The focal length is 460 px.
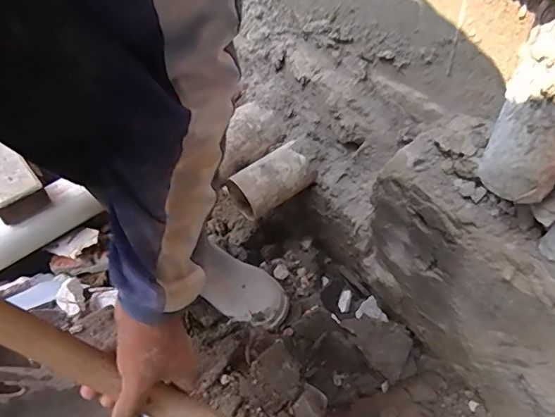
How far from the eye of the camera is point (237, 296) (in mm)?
819

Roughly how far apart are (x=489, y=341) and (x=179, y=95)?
56.5 cm

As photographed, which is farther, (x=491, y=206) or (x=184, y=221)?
(x=491, y=206)

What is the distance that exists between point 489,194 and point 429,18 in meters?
0.232

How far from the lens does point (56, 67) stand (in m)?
0.520

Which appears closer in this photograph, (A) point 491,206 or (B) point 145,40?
(B) point 145,40

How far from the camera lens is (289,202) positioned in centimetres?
100.1

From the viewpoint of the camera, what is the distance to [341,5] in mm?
684

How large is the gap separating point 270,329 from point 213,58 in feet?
1.857

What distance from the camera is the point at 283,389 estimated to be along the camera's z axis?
582mm

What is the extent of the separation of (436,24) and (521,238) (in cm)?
28.1

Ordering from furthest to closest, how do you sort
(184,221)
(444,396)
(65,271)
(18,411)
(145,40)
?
(65,271) > (444,396) > (18,411) > (184,221) > (145,40)

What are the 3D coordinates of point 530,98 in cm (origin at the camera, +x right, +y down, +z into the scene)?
(22.4, -9.7, 41.0)

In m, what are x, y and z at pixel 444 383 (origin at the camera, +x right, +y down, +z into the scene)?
(0.288, 0.301, 0.799)

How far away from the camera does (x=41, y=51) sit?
50.5 cm

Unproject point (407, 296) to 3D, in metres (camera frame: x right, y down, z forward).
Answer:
(0.221, 0.149, 0.788)

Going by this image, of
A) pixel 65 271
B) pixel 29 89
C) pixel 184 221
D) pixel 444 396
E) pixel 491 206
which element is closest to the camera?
pixel 184 221

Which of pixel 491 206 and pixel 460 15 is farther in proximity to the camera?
pixel 491 206

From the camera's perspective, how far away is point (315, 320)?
77.8 centimetres

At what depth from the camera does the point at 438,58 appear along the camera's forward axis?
597mm

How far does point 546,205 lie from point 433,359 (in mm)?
398

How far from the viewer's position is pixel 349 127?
77.0 cm

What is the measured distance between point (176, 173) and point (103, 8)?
121 millimetres
